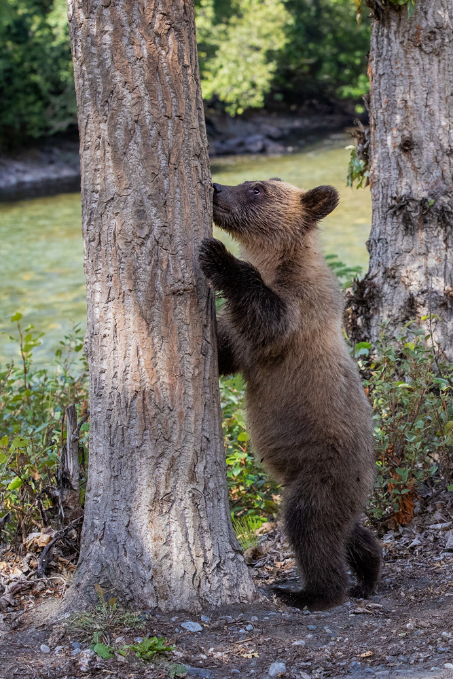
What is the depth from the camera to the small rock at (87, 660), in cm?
559.8
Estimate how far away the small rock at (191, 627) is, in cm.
610.9
